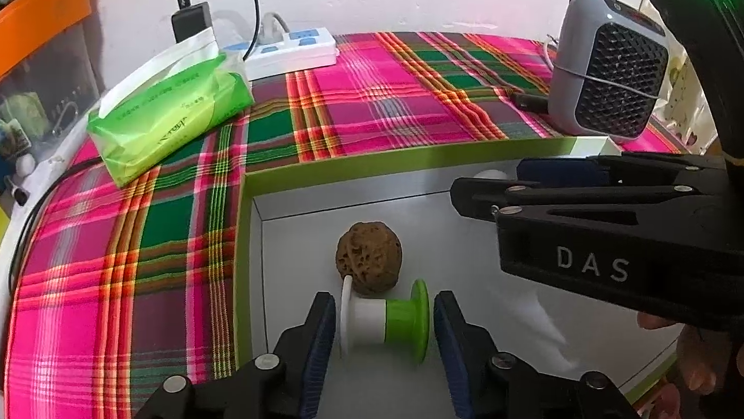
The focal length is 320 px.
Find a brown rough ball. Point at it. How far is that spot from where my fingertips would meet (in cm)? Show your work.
Where the fingertips would meet: at (383, 302), depth: about 13.1 cm
Brown rough ball: at (368, 254), depth: about 12.6 cm
Ahead = object depth - fingertip depth = 12.6 - 13.1 = -0.5 cm
Right of the fingertips: about -0.6 cm
Down from the fingertips: about -2.1 cm
Distance = sqrt(ahead^2 + right^2 + down^2) = sqrt((-0.5)^2 + (-0.6)^2 + (-2.1)^2) = 2.2 cm
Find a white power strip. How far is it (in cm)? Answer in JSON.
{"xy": [302, 49], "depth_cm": 28.7}
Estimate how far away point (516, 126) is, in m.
0.247
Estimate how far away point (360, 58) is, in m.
0.326
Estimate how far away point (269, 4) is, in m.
0.352
